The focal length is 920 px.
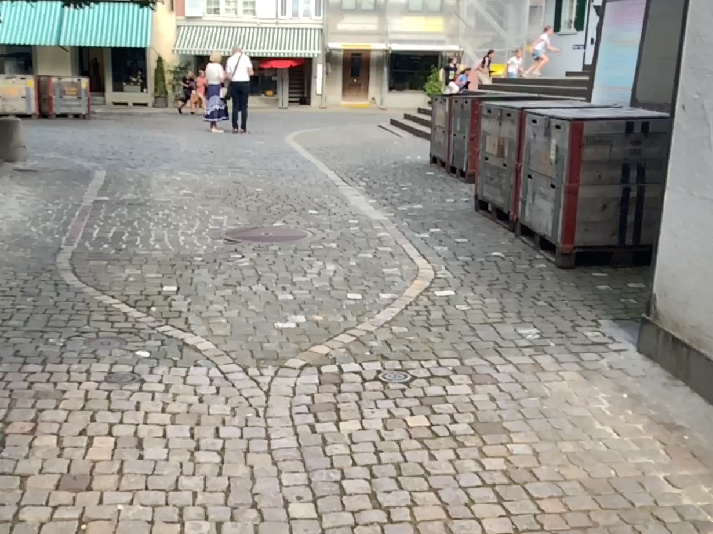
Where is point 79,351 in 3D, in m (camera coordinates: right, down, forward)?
(-1.26, 0.38, 4.12)

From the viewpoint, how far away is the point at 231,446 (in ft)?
10.8

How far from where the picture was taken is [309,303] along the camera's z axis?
16.3 ft

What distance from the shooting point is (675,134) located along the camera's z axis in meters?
4.05

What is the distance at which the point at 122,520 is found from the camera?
2.72 meters

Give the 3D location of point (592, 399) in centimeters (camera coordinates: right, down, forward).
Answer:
(95, 54, 378)

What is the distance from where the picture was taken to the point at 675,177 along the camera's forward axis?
4.00m

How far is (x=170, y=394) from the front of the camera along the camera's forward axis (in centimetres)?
373

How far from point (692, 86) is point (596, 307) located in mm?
1412

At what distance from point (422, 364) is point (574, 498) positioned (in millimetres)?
1272

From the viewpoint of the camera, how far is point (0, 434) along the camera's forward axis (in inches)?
127

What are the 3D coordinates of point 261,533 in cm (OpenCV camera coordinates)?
(-28, 80, 272)

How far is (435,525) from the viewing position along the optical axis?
2.80 meters

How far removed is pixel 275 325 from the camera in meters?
4.63
